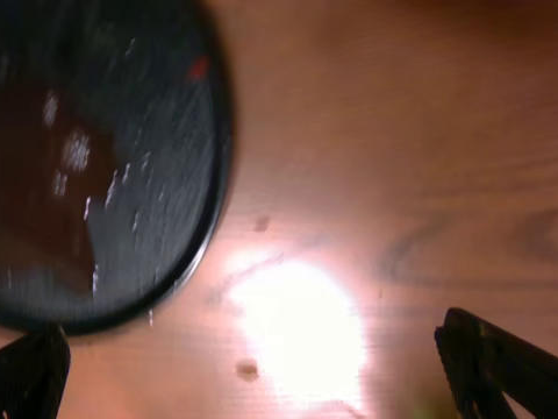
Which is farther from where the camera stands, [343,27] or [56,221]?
[56,221]

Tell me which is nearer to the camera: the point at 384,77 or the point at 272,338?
the point at 384,77

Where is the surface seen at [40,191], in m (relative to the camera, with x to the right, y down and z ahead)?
(-0.208, -0.016, 0.309)

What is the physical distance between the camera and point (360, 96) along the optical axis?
26.4cm

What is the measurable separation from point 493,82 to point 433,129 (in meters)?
0.045

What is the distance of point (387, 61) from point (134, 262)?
0.819ft

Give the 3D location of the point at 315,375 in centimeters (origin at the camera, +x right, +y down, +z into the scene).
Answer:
(3.0, 13.9, 31.9)

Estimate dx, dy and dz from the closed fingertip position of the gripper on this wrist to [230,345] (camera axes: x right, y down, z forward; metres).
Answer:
(-0.033, 0.082, 0.228)

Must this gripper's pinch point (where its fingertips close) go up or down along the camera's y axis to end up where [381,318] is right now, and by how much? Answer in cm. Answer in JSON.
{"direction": "down", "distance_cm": 5.0}

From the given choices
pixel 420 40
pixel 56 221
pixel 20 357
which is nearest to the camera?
pixel 20 357

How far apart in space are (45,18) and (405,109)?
0.278m

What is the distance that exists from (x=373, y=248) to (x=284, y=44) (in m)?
0.160

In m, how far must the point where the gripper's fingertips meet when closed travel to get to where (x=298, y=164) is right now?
0.198

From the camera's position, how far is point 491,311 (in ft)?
0.947

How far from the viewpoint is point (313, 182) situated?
0.923 ft

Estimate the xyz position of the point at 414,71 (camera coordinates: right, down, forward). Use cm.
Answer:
(8.8, -9.1, 25.6)

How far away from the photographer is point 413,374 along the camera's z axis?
1.010 feet

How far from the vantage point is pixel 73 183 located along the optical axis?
0.303m

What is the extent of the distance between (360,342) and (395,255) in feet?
0.255

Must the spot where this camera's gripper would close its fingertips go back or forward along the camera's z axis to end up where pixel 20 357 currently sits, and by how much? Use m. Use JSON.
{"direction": "back", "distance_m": 0.022}

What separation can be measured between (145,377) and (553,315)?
334 millimetres

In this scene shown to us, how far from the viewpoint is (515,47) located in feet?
0.810

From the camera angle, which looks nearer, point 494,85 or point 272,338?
point 494,85

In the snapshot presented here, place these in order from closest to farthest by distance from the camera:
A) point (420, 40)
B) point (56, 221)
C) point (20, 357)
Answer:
point (20, 357) → point (420, 40) → point (56, 221)

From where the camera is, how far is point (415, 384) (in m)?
0.310

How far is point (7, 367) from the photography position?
0.223 ft

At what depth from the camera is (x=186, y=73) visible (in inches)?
10.67
